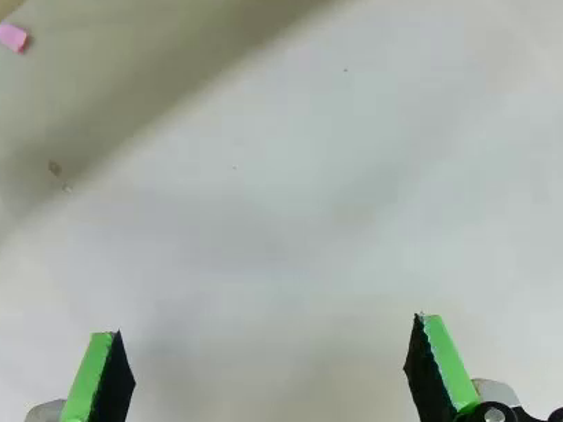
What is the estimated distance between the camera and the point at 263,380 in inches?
9.12

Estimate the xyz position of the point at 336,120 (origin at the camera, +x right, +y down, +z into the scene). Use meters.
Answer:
(0.027, -0.044, 0.237)

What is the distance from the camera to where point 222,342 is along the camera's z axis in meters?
0.234

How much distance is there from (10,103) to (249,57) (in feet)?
0.461

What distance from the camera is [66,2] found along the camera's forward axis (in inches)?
10.01

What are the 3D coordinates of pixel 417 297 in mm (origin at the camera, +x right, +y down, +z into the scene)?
(65, 41, 229)

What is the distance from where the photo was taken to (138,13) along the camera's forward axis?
0.250 metres

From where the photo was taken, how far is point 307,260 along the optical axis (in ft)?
0.767

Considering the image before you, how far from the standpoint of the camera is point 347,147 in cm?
23.6

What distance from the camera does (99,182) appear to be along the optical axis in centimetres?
24.5

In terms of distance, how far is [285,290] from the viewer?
234 millimetres

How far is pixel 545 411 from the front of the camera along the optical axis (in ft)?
0.720

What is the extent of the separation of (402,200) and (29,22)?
233mm

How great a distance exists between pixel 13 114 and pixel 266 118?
14.6 centimetres

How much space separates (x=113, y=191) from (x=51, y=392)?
0.116 meters

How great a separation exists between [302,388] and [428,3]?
0.672 ft

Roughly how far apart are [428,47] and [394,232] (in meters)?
0.096

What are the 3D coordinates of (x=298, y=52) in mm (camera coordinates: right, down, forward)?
(9, -79, 241)
